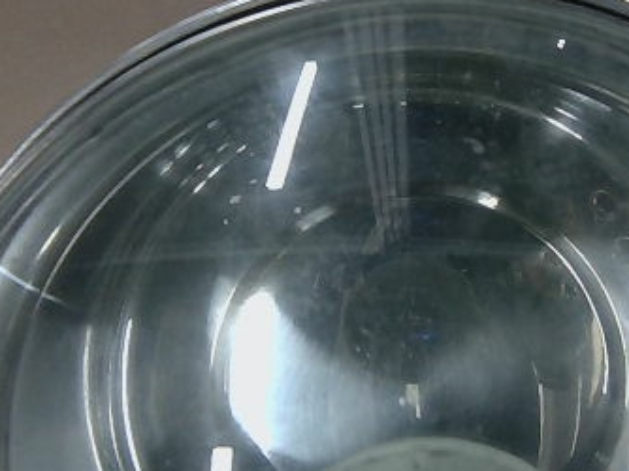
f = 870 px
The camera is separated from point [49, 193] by 7.6 inches.
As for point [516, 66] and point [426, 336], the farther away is point [426, 336].
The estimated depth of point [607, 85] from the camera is 7.4 inches.
